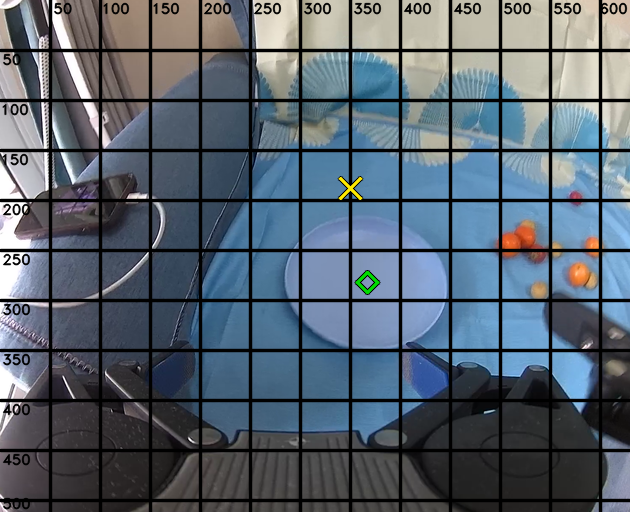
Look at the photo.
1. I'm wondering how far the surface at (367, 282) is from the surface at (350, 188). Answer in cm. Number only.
19
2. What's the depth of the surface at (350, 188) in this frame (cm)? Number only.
50
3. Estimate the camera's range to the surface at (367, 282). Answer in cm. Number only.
38
